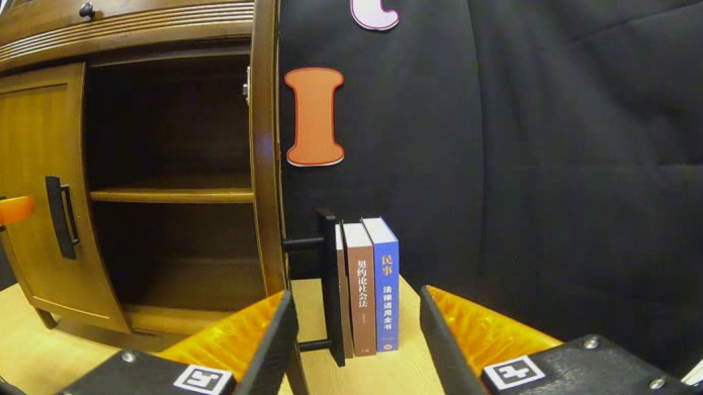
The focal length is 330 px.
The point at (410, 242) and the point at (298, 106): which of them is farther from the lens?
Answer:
the point at (410, 242)
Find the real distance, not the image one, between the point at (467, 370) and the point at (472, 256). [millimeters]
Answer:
1152mm
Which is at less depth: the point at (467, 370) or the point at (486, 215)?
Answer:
the point at (467, 370)
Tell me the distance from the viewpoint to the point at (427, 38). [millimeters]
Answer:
978mm
